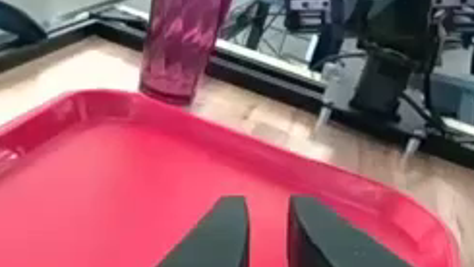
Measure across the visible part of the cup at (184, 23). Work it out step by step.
Actual span ≈ 7.1 cm
Edge pixels: (151, 12), (217, 34)
Apparent span = √((217 − 151)² + (34 − 12)²) = 70 px
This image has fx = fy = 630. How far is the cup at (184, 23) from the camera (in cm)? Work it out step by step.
Distance from the camera = focal length × actual span / apparent span = 630 × 7.1 / 70 = 63.9 cm
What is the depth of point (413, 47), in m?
0.710
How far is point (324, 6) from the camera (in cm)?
59.8
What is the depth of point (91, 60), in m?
0.720
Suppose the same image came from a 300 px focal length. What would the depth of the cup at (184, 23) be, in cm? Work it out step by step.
Distance from the camera = focal length × actual span / apparent span = 300 × 7.1 / 70 = 30.4 cm
